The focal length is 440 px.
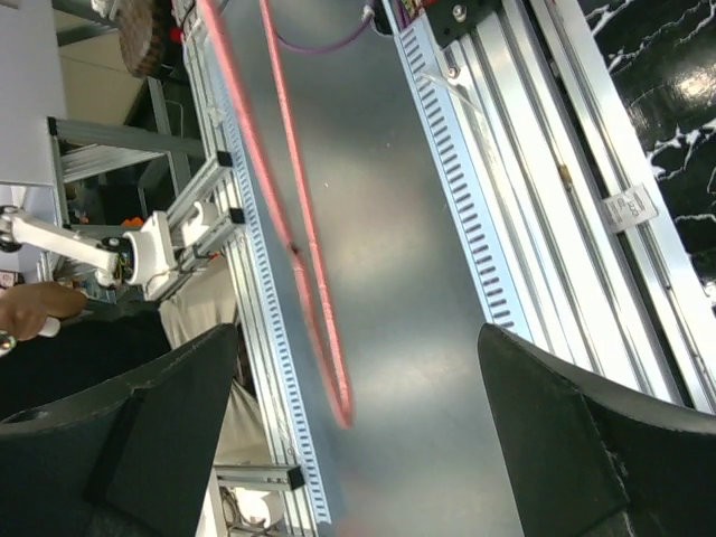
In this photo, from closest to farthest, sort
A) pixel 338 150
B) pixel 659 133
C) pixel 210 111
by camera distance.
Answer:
pixel 659 133, pixel 338 150, pixel 210 111

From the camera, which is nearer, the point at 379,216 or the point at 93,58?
the point at 379,216

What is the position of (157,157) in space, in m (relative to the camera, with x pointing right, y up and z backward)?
(-1.105, 0.625, -2.344)

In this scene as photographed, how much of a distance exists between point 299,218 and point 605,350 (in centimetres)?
42.6

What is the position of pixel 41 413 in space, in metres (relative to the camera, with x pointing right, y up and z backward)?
(-0.057, -0.025, -0.077)

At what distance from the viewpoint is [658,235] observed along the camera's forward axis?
0.327 metres

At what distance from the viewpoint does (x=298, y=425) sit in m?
0.660

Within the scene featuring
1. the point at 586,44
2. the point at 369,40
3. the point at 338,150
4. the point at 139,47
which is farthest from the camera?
the point at 139,47

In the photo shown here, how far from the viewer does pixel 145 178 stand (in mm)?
2715

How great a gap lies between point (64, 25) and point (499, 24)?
285.6 cm

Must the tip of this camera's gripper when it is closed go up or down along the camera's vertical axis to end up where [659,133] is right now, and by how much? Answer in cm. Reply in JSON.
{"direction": "up", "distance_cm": 12.3}

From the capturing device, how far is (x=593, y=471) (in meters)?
0.077

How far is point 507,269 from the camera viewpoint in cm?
41.3

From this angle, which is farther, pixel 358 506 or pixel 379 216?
pixel 358 506

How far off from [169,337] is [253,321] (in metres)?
0.442

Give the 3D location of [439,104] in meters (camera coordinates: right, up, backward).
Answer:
(0.080, 0.176, -0.456)

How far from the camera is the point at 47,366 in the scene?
0.898 meters

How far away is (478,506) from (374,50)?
0.517 meters

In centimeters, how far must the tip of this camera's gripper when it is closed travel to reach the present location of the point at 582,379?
7.4

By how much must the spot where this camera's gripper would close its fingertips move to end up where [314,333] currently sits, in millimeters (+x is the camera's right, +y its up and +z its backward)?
(-65, -66, -472)

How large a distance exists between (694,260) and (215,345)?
13.33 inches

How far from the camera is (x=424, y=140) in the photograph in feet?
1.546

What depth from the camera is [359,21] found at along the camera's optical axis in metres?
0.530

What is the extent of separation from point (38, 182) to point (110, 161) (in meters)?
0.460

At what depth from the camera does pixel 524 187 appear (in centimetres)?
39.7

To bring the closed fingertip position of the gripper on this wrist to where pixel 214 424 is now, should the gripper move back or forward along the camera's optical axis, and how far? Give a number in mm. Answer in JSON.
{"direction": "back", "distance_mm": 23}
